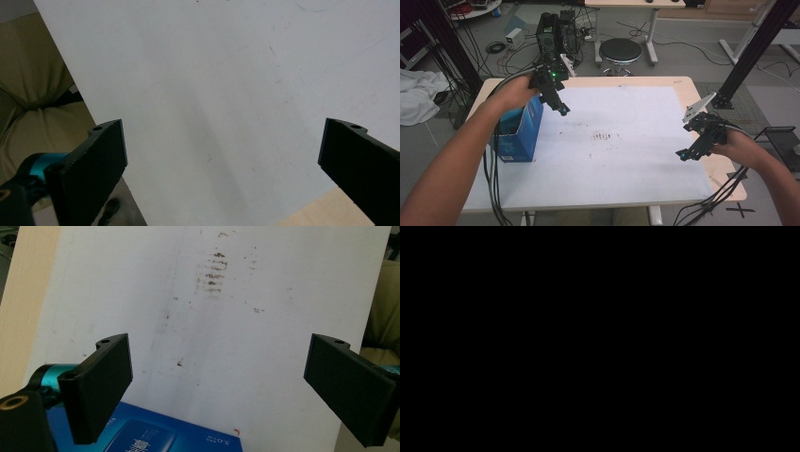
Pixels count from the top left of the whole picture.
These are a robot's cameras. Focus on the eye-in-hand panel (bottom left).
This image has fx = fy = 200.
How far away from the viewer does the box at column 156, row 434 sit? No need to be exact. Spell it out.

Ten inches

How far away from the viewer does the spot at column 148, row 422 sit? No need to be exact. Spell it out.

Eleven inches

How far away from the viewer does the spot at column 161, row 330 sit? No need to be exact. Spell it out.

Thirteen inches

